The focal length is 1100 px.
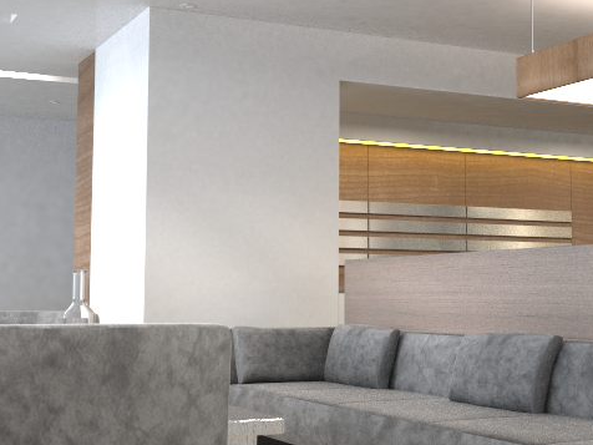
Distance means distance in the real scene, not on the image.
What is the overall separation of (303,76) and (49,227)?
4.63 m

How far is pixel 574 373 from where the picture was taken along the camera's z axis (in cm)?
416

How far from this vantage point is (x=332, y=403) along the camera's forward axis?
4.71 meters

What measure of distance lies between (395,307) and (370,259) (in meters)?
0.39

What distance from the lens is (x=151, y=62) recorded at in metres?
6.55

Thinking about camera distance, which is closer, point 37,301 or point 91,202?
point 91,202

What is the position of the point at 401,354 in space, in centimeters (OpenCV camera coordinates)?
(52, 65, 539)

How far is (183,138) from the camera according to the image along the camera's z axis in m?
6.60

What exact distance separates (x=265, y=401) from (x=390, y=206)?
3.57 metres

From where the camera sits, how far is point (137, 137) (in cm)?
669

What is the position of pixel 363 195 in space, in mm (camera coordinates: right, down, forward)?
(519, -213, 8529)

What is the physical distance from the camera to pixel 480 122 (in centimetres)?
867

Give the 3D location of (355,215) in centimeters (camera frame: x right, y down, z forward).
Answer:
(46, -6, 849)

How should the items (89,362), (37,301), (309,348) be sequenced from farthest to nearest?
(37,301)
(309,348)
(89,362)

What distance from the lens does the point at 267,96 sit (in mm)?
6840

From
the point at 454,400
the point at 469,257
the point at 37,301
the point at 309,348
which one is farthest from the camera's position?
the point at 37,301

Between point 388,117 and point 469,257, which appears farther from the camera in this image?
point 388,117

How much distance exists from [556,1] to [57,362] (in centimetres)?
560

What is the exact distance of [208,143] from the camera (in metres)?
6.67

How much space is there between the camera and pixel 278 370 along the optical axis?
5803 mm

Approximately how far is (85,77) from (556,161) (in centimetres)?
399

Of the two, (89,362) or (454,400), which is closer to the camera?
(89,362)

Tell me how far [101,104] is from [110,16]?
0.85 m
